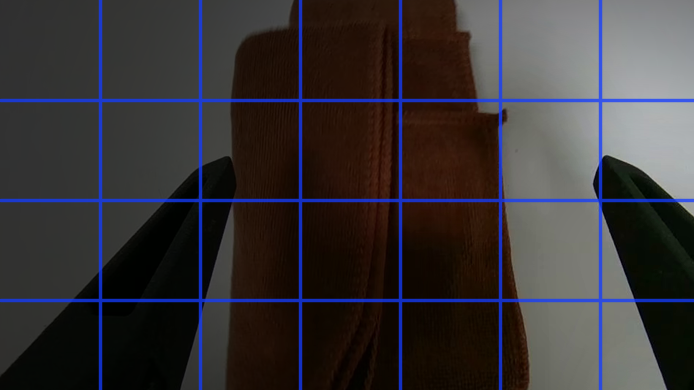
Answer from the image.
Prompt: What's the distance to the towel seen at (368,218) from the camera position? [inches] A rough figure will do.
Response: approx. 6 inches

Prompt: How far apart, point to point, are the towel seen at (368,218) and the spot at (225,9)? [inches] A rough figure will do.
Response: approx. 6 inches

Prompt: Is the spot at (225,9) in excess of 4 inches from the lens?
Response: yep

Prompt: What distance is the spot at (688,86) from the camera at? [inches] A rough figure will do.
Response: approx. 9 inches

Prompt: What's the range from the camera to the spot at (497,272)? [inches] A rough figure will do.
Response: approx. 7 inches

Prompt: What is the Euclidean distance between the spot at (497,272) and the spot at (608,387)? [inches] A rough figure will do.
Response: approx. 3 inches

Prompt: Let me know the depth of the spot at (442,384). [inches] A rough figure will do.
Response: approx. 6 inches

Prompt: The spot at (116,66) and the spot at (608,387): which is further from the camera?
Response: the spot at (116,66)

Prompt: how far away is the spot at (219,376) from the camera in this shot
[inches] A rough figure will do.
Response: approx. 8 inches

